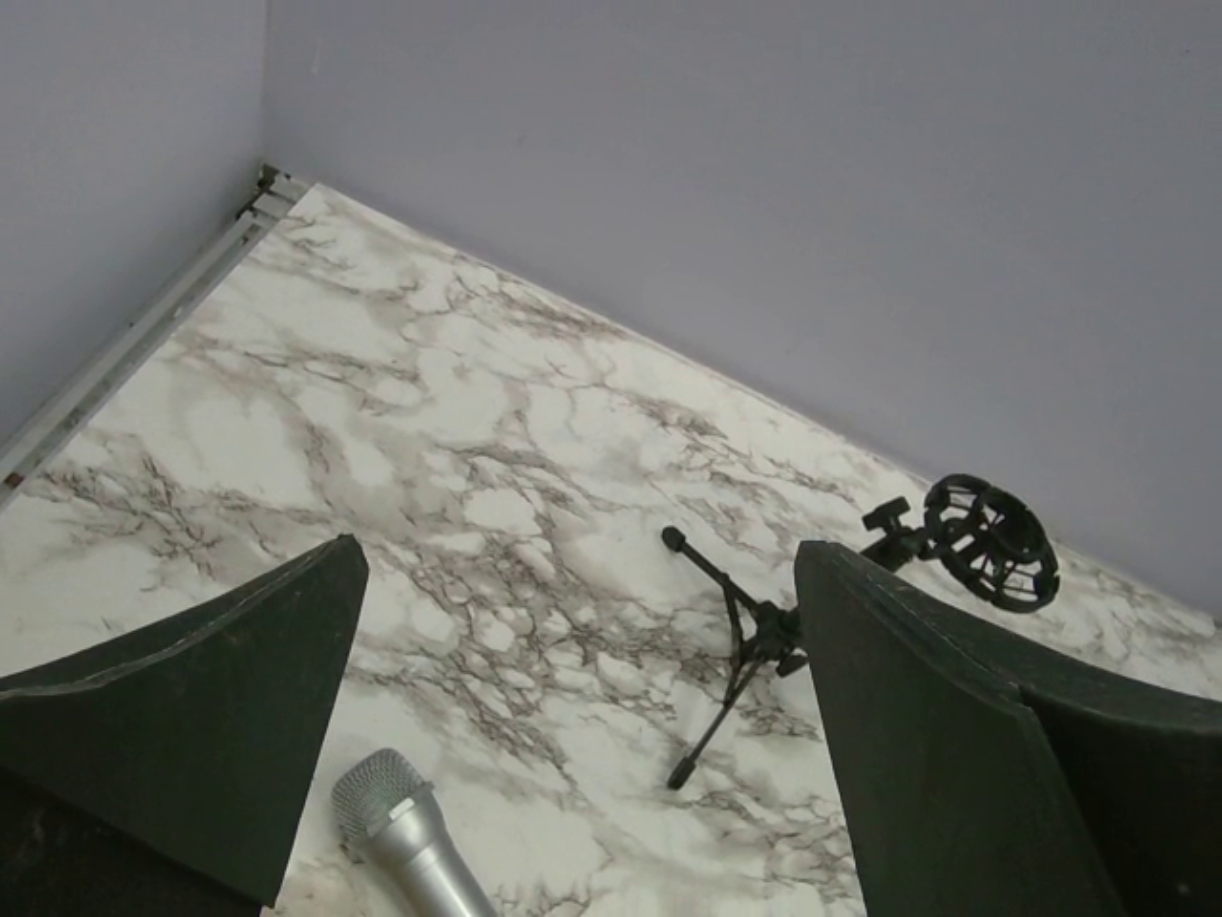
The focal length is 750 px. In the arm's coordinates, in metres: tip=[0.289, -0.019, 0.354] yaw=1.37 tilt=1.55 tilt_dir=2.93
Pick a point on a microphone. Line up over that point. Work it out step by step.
Microphone: at (388, 810)
Spot straight below the gripper: (338, 868)
Error right in the image: about 0.013 m
Error up in the image: about 0.019 m
Image right, in the arm's axes = (cos(yaw), sin(yaw)) = (cos(1.37), sin(1.37)) = (0.199, 0.980)
Image up, in the arm's axes = (-sin(yaw), cos(yaw)) = (-0.980, 0.199)
Move = error right * image right + error up * image up = 0.013 * (0.199, 0.980) + 0.019 * (-0.980, 0.199) = (-0.016, 0.017) m
New position = tip + move = (0.289, -0.019) + (-0.016, 0.017) = (0.273, -0.002) m
Distance to move = sqrt((-0.016)^2 + 0.017^2) = 0.023 m
Lined up before the move (within 0.02 m)? 0.023 >= 0.02, so no
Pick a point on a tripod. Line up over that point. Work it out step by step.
Tripod: at (774, 640)
Spot straight below the gripper: (338, 868)
Error right in the image: about 0.246 m
Error up in the image: about 0.148 m
Image right, in the arm's axes = (cos(yaw), sin(yaw)) = (cos(1.37), sin(1.37)) = (0.199, 0.980)
Image up, in the arm's axes = (-sin(yaw), cos(yaw)) = (-0.980, 0.199)
Move = error right * image right + error up * image up = 0.246 * (0.199, 0.980) + 0.148 * (-0.980, 0.199) = (-0.096, 0.271) m
New position = tip + move = (0.289, -0.019) + (-0.096, 0.271) = (0.193, 0.252) m
Distance to move = sqrt((-0.096)^2 + 0.271^2) = 0.288 m
Lined up before the move (within 0.02 m)? 0.288 >= 0.02, so no
